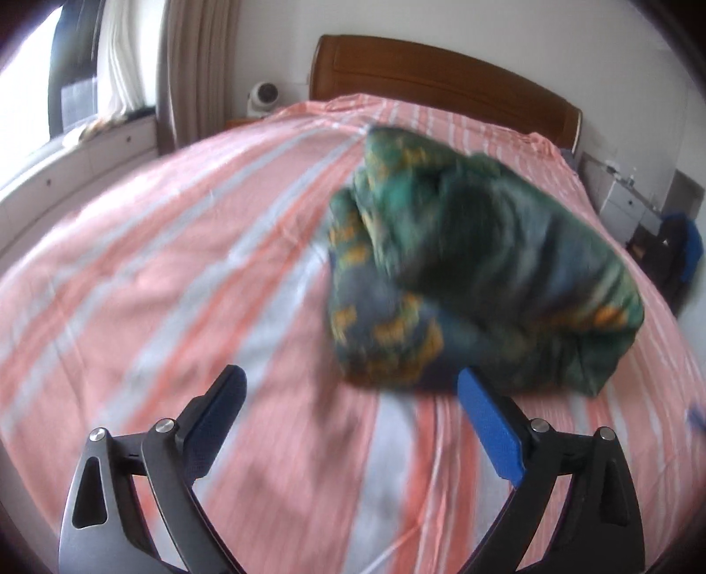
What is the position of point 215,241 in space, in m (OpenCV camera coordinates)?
(-0.143, -0.053, 0.256)

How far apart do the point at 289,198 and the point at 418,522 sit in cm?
36.8

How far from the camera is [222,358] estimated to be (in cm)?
16.4

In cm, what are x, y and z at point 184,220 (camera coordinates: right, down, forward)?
(-20.4, -8.7, 27.8)

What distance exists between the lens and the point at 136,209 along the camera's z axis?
28.5 centimetres

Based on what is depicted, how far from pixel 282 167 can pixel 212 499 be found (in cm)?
48.3

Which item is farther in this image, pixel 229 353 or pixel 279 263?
pixel 279 263

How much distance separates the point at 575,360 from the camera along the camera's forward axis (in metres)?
0.161

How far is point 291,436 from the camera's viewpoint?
0.133m

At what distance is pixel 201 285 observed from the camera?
209 millimetres

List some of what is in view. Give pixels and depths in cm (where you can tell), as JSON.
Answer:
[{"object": "wooden headboard", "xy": [441, 75], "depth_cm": 123.7}, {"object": "green garment", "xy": [477, 282]}, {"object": "dark bag", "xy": [680, 247]}]

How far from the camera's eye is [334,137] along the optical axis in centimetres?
68.2

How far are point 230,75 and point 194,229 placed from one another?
6.555ft

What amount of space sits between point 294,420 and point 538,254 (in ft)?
0.555

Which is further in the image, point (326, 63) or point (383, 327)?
point (326, 63)

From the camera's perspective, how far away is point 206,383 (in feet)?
0.489

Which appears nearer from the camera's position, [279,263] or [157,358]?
[157,358]

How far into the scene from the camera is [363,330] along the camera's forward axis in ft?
0.536
